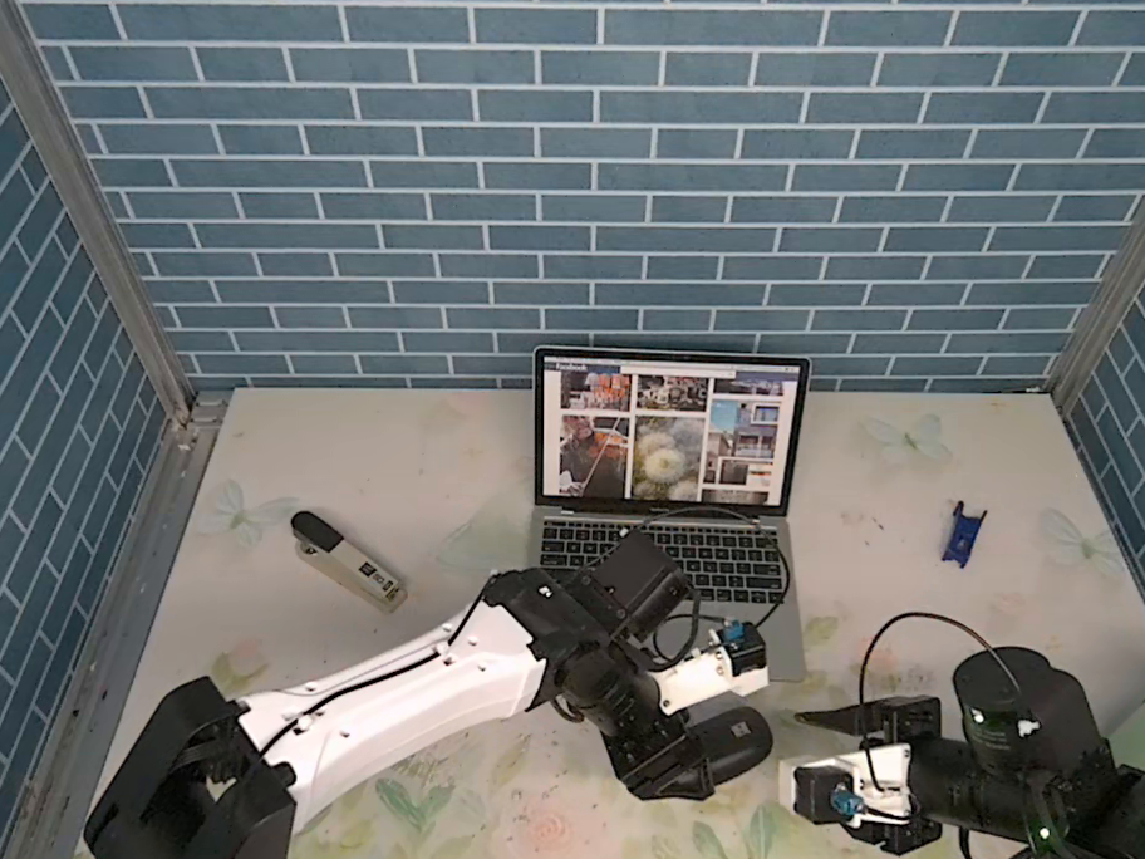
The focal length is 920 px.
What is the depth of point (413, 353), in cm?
121.8
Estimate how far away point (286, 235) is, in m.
1.076
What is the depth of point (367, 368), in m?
1.241
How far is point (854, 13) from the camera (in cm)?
87.9
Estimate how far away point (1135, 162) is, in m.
1.011
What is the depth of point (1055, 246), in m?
1.094
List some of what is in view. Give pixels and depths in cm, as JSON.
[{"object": "grey black handheld remote", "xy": [317, 540], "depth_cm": 102.6}, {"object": "blue plastic clip", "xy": [966, 526], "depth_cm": 108.3}, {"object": "silver open laptop", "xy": [707, 442], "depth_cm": 104.8}]
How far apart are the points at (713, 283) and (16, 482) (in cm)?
79.1
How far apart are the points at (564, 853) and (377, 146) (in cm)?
74.4
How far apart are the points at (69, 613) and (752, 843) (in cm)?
76.6
